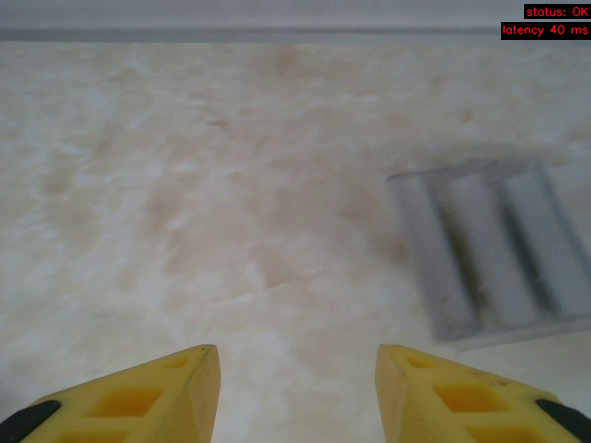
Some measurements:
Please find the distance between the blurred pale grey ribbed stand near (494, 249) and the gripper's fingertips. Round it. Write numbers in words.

Sixteen centimetres.

